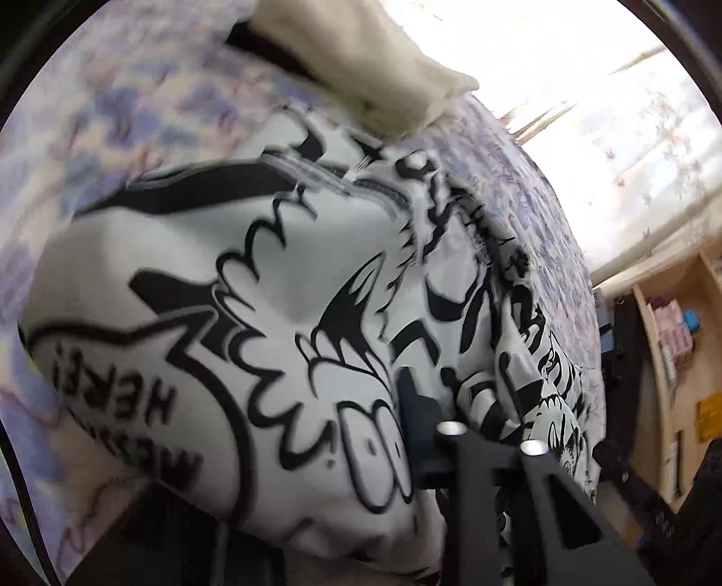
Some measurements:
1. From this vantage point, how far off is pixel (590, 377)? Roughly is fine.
Roughly 0.43 m from the viewpoint.
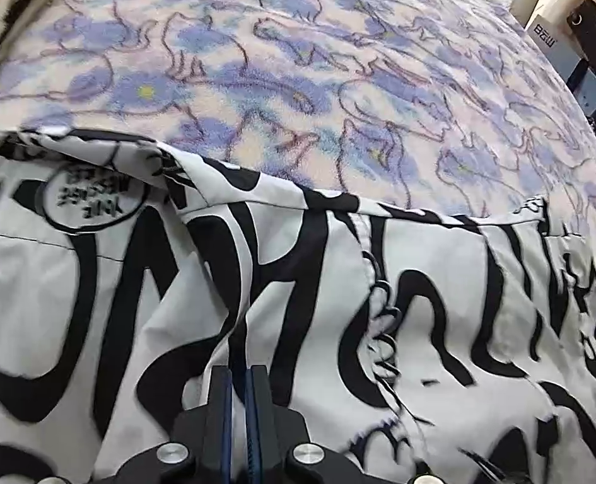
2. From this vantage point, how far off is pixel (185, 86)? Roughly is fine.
Roughly 0.24 m from the viewpoint.
